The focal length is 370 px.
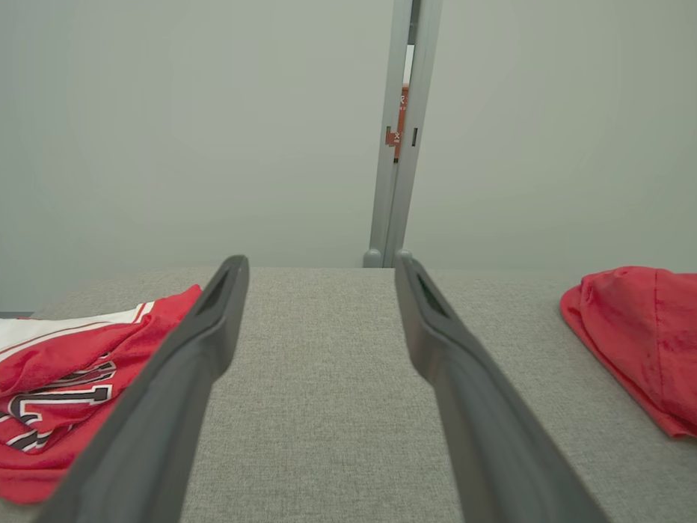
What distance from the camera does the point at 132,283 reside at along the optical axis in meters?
0.405

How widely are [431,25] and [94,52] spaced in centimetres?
57.9

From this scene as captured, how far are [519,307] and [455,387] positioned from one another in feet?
1.205

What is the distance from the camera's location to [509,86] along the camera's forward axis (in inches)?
27.07

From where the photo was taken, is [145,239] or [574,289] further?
[145,239]

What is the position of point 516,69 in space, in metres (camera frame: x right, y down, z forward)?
(0.303, -0.347, 0.676)

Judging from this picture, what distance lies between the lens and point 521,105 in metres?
0.706

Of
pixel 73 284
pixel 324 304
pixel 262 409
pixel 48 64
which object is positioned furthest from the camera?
pixel 73 284

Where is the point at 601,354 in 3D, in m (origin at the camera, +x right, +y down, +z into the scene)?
(0.213, 0.078, 0.329)

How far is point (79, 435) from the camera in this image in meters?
0.201

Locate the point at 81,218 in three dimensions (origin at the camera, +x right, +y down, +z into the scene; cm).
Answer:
(-53.9, -8.6, 67.3)

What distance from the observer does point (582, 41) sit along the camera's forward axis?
0.669m

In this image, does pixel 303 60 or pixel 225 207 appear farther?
pixel 225 207

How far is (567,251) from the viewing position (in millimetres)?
866

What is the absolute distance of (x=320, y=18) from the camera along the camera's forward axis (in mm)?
590

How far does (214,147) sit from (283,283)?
1.251 ft

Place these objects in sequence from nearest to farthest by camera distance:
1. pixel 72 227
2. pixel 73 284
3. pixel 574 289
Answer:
1. pixel 574 289
2. pixel 72 227
3. pixel 73 284

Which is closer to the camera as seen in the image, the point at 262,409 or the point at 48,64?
the point at 262,409

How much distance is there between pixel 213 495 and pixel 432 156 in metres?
0.672

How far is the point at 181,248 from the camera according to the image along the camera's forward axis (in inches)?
28.92

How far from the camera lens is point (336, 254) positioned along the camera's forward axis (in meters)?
0.794

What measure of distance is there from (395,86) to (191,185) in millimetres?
426

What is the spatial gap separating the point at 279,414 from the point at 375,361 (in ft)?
0.303
